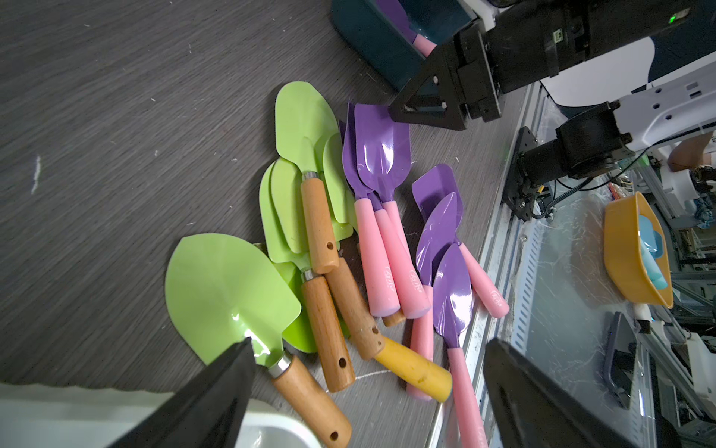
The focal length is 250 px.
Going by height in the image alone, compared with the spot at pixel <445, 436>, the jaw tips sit higher.
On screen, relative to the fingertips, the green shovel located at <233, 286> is higher.
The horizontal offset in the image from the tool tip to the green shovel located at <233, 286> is 9 centimetres left.
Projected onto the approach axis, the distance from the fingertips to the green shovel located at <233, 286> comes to 8 centimetres.
